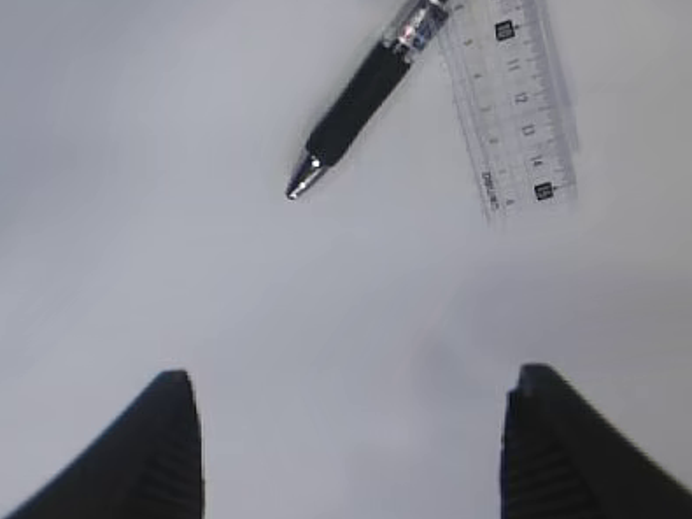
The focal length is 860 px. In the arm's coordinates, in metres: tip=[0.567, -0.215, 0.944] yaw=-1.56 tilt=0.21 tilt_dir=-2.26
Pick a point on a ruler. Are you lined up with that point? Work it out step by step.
Ruler: at (496, 39)
Where the gripper would land: (253, 28)
Offset right in the image: about 0.068 m
Offset up in the image: about -0.003 m
Image right, in the arm's axes = (cos(yaw), sin(yaw)) = (cos(-1.56), sin(-1.56)) = (0.011, -1.000)
Image up, in the arm's axes = (-sin(yaw), cos(yaw)) = (1.000, 0.011)
Move = offset right * image right + offset up * image up = 0.068 * (0.011, -1.000) + (-0.003) * (1.000, 0.011) = (-0.002, -0.068) m
New position = tip + move = (0.567, -0.215) + (-0.002, -0.068) = (0.565, -0.283) m
Distance to move = sqrt((-0.002)^2 + (-0.068)^2) = 0.068 m
Lined up (within 0.02 m)? 0.068 >= 0.02, so no
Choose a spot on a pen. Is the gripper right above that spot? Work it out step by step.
Pen: at (395, 60)
Where the gripper would land: (253, 28)
Offset right in the image: about 0.039 m
Offset up in the image: about -0.008 m
Image right, in the arm's axes = (cos(yaw), sin(yaw)) = (cos(-1.56), sin(-1.56)) = (0.011, -1.000)
Image up, in the arm's axes = (-sin(yaw), cos(yaw)) = (1.000, 0.011)
Move = offset right * image right + offset up * image up = 0.039 * (0.011, -1.000) + (-0.008) * (1.000, 0.011) = (-0.008, -0.039) m
New position = tip + move = (0.567, -0.215) + (-0.008, -0.039) = (0.559, -0.254) m
Distance to move = sqrt((-0.008)^2 + (-0.039)^2) = 0.040 m
Lined up (within 0.02 m)? 0.040 >= 0.02, so no
